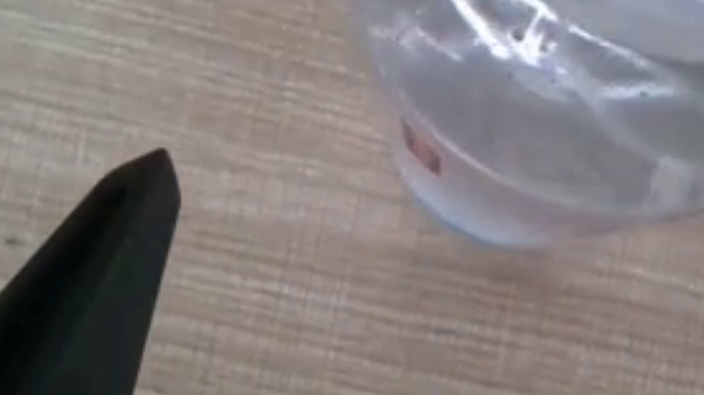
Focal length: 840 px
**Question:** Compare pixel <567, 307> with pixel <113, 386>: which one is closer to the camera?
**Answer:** Pixel <113, 386>.

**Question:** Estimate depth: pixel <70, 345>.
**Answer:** 0.086 metres.

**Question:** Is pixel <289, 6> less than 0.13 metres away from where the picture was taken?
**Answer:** No.

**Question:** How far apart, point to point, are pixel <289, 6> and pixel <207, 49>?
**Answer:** 0.026 metres.

